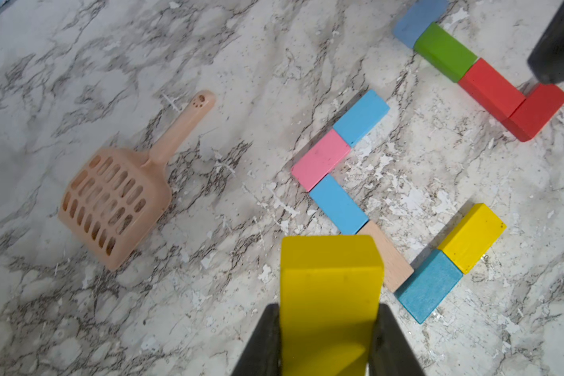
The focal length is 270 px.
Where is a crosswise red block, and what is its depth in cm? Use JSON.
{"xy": [546, 98], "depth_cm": 27.6}
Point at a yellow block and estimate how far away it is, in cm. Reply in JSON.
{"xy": [332, 269], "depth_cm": 7.3}
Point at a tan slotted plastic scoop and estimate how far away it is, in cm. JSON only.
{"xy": [117, 196], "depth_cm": 26.1}
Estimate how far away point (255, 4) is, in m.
0.317
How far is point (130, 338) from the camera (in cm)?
26.2
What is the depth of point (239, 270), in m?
0.271
